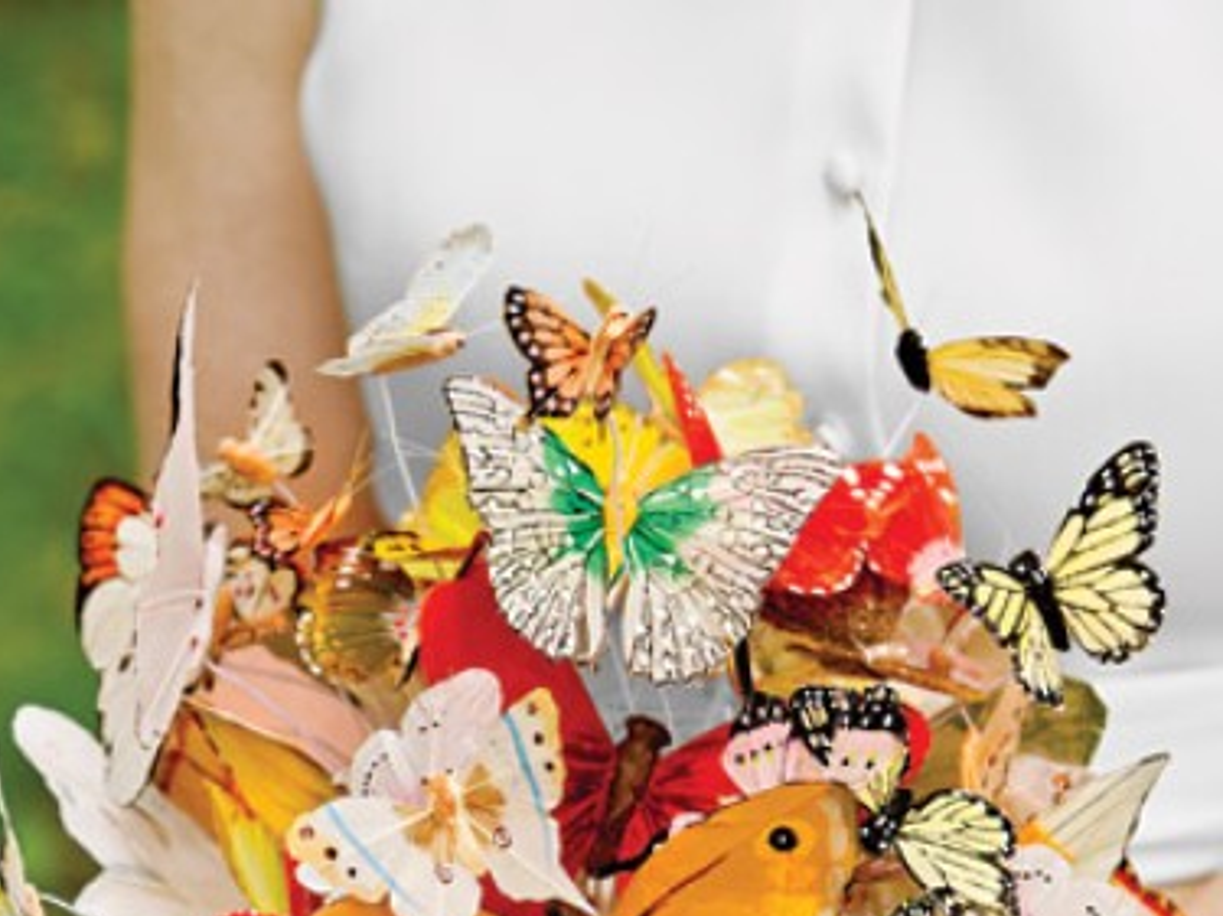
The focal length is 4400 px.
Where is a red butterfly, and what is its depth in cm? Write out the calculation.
Location: (591, 757)
Edge pixels: (428, 594), (673, 823)
Apparent size = √((673 − 428)² + (823 − 594)²) = 335 px
Actual size ≈ 9.0 cm
Depth = focal length × actual size ÷ apparent size = 4400 × 9.0 ÷ 335 = 118.2 cm
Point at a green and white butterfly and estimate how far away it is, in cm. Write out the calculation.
Location: (627, 546)
Edge pixels: (471, 497), (768, 575)
Apparent size = √((768 − 471)² + (575 − 497)²) = 307 px
Actual size ≈ 7.8 cm
Depth = focal length × actual size ÷ apparent size = 4400 × 7.8 ÷ 307 = 111.8 cm
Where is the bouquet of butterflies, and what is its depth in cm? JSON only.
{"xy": [575, 845], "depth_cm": 119.3}
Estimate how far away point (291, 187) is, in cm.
154.1
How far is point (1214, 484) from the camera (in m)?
1.36
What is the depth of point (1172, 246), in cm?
133.1
